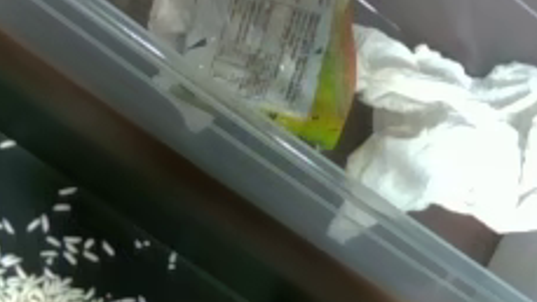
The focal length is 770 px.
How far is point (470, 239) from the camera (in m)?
0.36
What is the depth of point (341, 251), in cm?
32.4
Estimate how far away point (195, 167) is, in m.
0.33
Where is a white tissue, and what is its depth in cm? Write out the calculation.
Pixel: (474, 148)
Edges: (461, 212), (493, 70)
Span in the image = √((493 - 461)² + (212 - 70)²) = 146 px
Real span ≈ 6.3 cm
Depth = focal length · real span / span in the image = 770 · 6.3 / 146 = 33.2 cm
